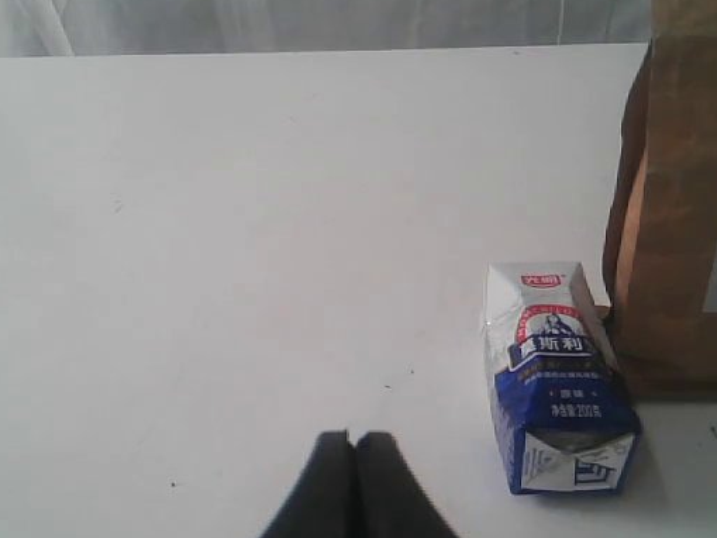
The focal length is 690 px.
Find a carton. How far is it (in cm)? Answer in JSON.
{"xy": [554, 378], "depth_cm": 26.3}
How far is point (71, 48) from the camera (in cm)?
84.1
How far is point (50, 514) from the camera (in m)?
0.289
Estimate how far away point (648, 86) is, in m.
0.258
